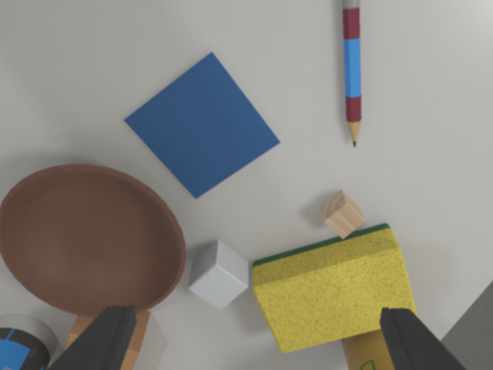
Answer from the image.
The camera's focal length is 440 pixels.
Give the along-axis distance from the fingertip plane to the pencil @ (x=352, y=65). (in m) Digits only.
0.165
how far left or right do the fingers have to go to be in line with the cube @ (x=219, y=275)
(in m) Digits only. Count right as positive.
-0.026
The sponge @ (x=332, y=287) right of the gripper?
yes
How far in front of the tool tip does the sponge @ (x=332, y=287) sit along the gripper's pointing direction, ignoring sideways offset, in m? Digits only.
0.144
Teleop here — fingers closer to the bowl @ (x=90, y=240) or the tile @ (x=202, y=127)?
tile
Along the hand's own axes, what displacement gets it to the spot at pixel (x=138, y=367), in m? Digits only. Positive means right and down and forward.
[-0.102, +0.221, +0.176]
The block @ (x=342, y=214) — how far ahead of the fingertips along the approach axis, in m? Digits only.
0.156
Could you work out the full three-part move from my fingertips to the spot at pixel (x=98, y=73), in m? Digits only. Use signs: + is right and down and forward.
[-0.095, -0.028, +0.171]
